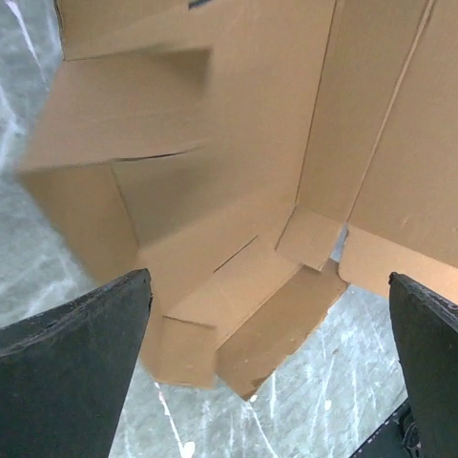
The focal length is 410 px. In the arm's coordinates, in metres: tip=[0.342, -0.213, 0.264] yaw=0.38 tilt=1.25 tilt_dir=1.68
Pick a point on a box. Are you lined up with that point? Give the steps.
Box: at (445, 124)
Spot straight below the gripper: (89, 312)
Offset right in the picture ≈ 0.172 m
Offset up in the picture ≈ 0.135 m
Picture right, in the arm's axes = (cos(yaw), sin(yaw)) = (cos(0.38), sin(0.38)) = (0.929, 0.371)
Picture up, in the arm's axes = (-sin(yaw), cos(yaw)) = (-0.371, 0.929)
Move = offset right × picture right + offset up × picture up = 0.172 × (0.929, 0.371) + 0.135 × (-0.371, 0.929) = (0.110, 0.189) m
New position = tip + move = (0.342, -0.213) + (0.110, 0.189) = (0.452, -0.024) m
Length of the move = √(0.110² + 0.189²) = 0.219 m
Lined up (within 0.02 m)? 0.219 ≥ 0.02, so no
